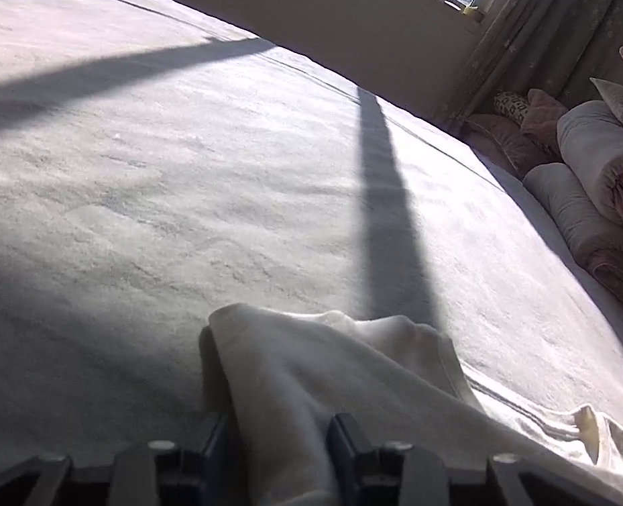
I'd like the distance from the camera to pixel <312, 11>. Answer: roughly 215 cm
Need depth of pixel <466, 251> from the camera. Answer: roughly 48 cm
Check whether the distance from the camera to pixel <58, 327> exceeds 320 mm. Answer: no
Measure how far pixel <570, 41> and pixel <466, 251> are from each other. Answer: roughly 209 cm
